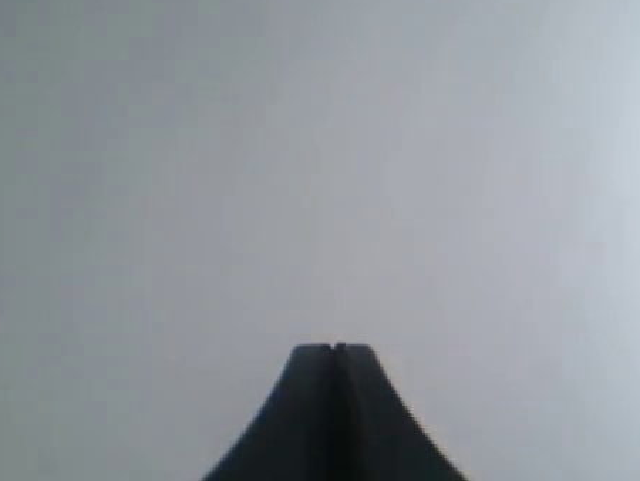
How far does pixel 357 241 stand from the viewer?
1.684 feet

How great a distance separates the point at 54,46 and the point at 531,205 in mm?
368

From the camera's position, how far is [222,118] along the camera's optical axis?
0.513m

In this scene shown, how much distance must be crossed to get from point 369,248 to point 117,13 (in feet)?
0.828

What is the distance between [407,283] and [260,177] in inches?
5.24

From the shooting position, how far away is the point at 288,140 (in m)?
0.513

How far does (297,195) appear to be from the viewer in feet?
1.686

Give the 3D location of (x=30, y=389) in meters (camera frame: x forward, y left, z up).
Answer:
(0.524, 0.211, -0.108)

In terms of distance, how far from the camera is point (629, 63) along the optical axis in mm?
508

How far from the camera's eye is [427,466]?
8.3 centimetres

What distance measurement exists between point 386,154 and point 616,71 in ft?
0.587

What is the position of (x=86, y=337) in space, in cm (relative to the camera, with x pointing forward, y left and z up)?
(52.2, 17.1, -7.1)

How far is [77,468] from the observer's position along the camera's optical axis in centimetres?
52.6

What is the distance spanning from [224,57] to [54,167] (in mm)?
148

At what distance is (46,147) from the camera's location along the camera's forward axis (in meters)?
0.517

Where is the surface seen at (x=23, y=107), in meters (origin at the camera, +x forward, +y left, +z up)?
(0.516, 0.217, 0.098)

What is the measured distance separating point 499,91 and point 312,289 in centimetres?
20.0

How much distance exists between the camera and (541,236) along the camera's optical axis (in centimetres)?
51.0
